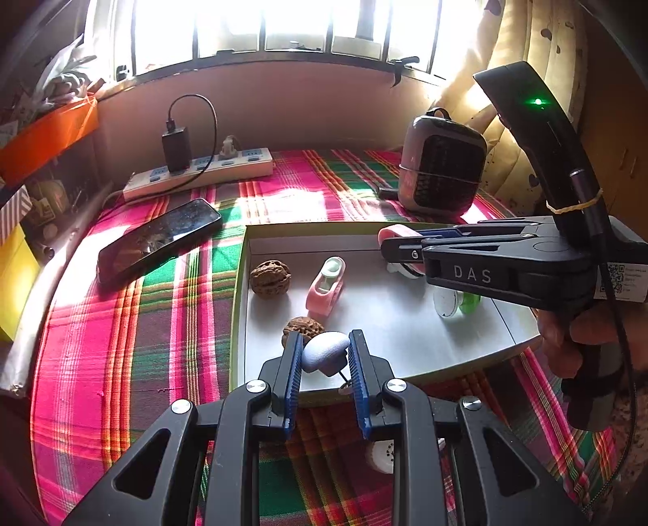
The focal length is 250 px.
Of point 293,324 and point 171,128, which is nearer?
point 293,324

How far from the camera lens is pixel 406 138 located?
0.858ft

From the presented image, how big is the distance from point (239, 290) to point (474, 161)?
0.31 metres

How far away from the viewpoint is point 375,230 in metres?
0.23

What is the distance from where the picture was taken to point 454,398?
0.15 meters

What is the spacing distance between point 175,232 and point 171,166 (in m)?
0.17

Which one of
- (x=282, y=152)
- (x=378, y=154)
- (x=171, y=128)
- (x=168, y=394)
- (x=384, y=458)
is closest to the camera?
(x=384, y=458)

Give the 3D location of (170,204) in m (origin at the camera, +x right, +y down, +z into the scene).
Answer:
(-0.221, -0.101, 0.301)

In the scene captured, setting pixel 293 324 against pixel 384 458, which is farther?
pixel 293 324

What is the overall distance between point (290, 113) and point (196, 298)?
43.7 cm

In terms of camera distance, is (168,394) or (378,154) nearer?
(168,394)

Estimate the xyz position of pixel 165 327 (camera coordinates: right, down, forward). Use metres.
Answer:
(-0.130, 0.043, 0.172)

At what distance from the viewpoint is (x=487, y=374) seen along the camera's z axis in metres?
0.16

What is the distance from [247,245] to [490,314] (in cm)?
23.9

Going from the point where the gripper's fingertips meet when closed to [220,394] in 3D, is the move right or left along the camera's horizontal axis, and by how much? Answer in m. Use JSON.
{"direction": "left", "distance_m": 0.068}

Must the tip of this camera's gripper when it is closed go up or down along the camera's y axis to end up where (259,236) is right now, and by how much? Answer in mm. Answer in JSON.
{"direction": "up", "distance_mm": 69}

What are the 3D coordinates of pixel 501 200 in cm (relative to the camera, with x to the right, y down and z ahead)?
(62.4, -26.2, 69.0)

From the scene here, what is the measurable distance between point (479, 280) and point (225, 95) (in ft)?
1.73

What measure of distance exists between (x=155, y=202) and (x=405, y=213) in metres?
0.37

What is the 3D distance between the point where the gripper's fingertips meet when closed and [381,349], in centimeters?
6.6

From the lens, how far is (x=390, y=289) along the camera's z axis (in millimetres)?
216

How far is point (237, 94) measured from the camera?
0.38 m

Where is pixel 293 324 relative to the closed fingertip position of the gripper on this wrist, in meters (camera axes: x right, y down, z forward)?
(-0.020, -0.003, 0.027)

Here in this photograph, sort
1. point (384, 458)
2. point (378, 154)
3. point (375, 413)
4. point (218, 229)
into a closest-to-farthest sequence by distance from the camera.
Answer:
point (375, 413)
point (384, 458)
point (218, 229)
point (378, 154)

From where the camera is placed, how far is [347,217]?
0.29 m

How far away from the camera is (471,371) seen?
0.15m

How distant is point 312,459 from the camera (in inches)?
4.73
